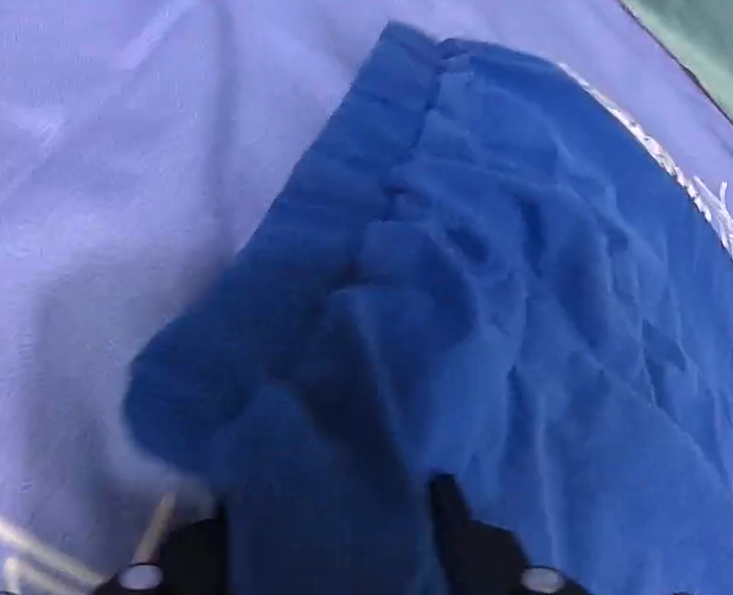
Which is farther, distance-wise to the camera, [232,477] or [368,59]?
[368,59]

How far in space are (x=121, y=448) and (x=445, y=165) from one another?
0.457ft

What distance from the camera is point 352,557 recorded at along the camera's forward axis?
0.098 metres

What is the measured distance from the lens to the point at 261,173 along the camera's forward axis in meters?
0.154

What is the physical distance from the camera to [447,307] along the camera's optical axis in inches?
5.35

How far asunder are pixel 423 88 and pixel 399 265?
0.322ft

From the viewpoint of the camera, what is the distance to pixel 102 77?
0.141 metres

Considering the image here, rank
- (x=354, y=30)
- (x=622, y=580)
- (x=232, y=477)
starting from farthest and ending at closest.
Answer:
(x=354, y=30) → (x=622, y=580) → (x=232, y=477)

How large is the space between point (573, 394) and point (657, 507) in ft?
0.192

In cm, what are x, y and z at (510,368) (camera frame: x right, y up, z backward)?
(4.4, -2.1, -14.6)

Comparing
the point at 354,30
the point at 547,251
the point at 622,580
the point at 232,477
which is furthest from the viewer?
the point at 354,30

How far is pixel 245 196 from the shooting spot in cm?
14.8

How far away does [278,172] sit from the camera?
15.8 cm

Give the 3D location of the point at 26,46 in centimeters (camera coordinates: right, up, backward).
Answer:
(-12.0, 9.8, -13.2)

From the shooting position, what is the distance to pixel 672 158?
320 mm

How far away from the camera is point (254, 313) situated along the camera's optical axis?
12.9 centimetres

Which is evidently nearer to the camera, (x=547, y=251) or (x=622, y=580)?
(x=622, y=580)

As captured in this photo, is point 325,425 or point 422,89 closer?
point 325,425

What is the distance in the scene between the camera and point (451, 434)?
0.118 meters

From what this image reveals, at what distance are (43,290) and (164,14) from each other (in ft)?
0.397

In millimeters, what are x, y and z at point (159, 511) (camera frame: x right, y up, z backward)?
(-49, -50, -102)

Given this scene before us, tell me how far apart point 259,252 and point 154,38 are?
9.9cm

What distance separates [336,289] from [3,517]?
0.350 feet
